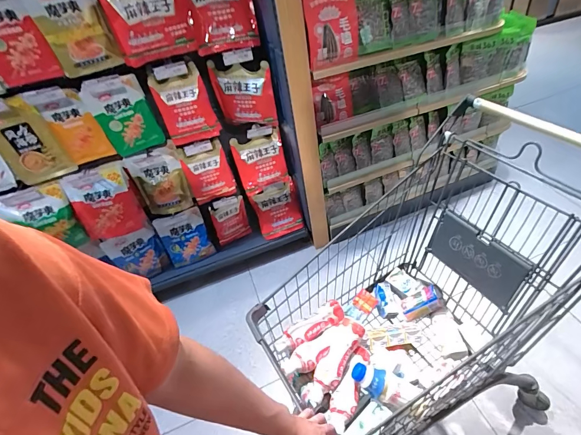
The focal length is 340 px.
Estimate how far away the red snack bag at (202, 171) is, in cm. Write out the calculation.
Edges: (196, 142), (218, 198)
True size ~ 25.6 cm
Apparent size = sqrt((218 - 196)**2 + (198 - 142)**2) = 60 px
Distance = focal length * true size / apparent size = 340 * 25.6 / 60 = 145.1 cm
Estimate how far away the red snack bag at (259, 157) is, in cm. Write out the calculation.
Edges: (232, 138), (247, 195)
True size ~ 26.5 cm
Apparent size = sqrt((247 - 232)**2 + (195 - 138)**2) = 59 px
Distance = focal length * true size / apparent size = 340 * 26.5 / 59 = 152.7 cm
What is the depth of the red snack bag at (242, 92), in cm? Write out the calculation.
Edges: (207, 60), (277, 123)
True size ~ 37.7 cm
Apparent size = sqrt((277 - 207)**2 + (123 - 60)**2) = 94 px
Distance = focal length * true size / apparent size = 340 * 37.7 / 94 = 136.4 cm
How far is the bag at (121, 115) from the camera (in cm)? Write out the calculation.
Edges: (102, 77), (140, 152)
True size ~ 30.1 cm
Apparent size = sqrt((140 - 102)**2 + (152 - 77)**2) = 84 px
Distance = focal length * true size / apparent size = 340 * 30.1 / 84 = 121.8 cm
